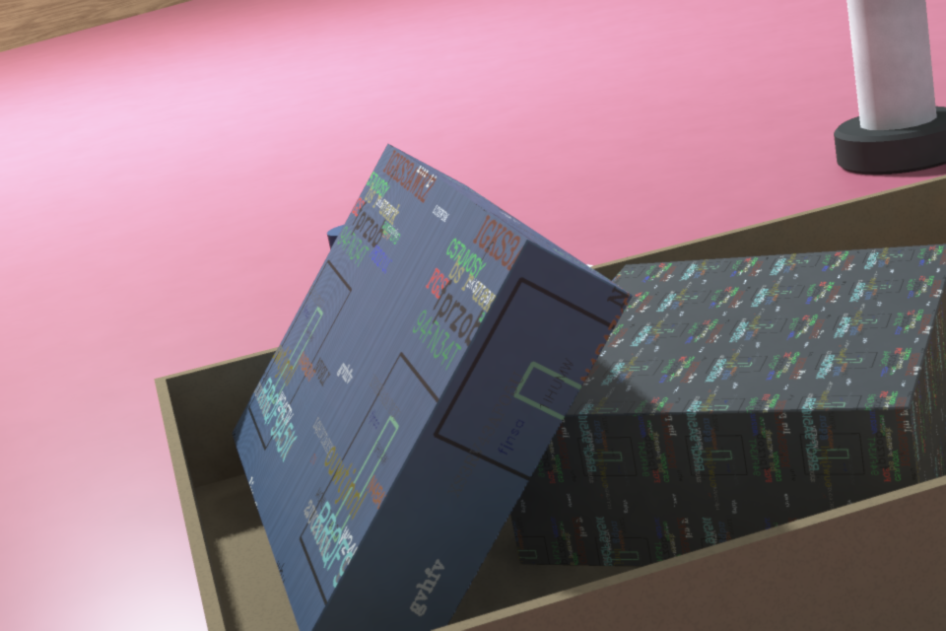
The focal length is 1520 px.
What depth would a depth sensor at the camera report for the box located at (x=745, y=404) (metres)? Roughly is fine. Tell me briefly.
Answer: About 0.7 m.
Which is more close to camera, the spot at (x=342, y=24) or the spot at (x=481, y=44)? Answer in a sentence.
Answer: The spot at (x=481, y=44) is closer to the camera.
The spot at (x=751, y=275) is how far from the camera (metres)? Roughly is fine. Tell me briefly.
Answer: Roughly 0.9 m from the viewpoint.
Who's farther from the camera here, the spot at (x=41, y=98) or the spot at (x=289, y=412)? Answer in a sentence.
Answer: The spot at (x=41, y=98), it's more distant.
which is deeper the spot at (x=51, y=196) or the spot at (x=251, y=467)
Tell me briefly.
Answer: Farther: the spot at (x=51, y=196)
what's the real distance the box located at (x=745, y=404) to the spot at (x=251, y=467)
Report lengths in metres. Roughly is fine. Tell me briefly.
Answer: Roughly 0.3 m.
